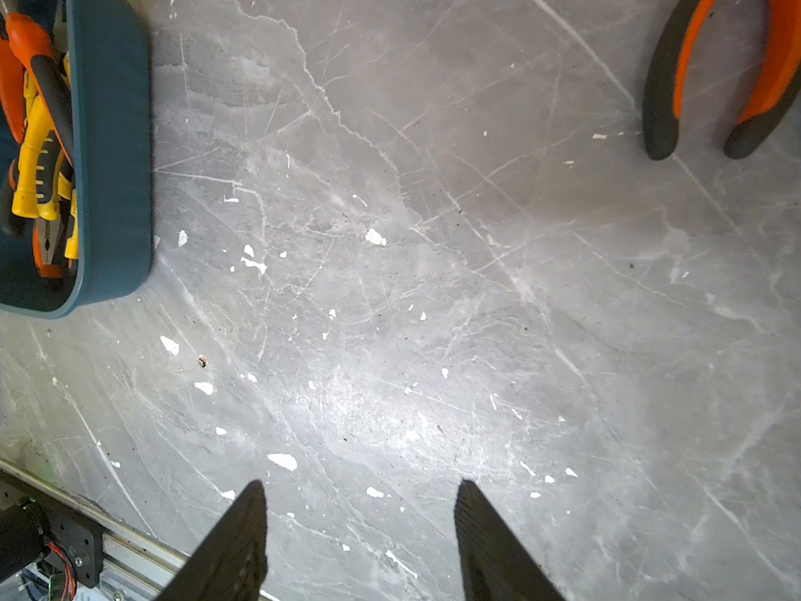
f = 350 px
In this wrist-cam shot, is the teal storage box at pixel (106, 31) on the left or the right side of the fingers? left
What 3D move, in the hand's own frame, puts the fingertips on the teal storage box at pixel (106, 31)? left by 171 mm / up by 137 mm / forward by 223 mm
